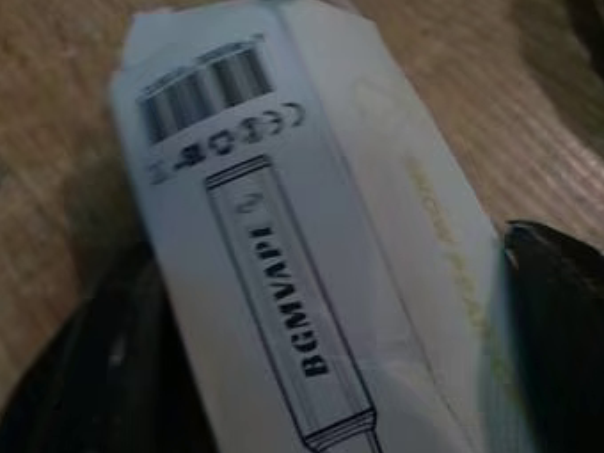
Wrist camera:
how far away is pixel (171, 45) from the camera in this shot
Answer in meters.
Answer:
0.102
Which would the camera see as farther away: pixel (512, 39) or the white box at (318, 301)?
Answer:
pixel (512, 39)
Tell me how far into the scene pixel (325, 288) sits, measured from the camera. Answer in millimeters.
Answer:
92
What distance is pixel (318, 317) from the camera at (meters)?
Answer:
0.091
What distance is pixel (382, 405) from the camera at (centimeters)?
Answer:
8.9
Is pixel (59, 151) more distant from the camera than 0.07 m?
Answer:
Yes.
